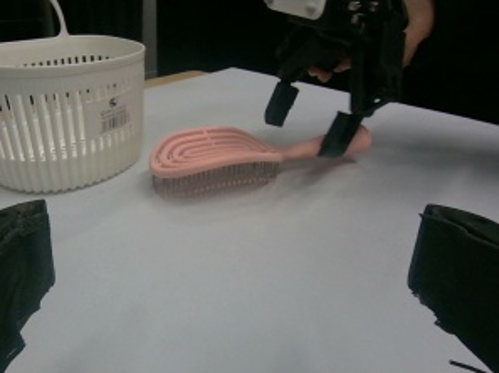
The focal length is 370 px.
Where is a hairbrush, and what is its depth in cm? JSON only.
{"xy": [207, 160], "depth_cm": 30.5}
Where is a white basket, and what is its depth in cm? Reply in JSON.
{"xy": [49, 91], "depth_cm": 25.2}
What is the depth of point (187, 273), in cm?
22.8
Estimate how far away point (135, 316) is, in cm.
19.7
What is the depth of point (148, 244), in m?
0.249
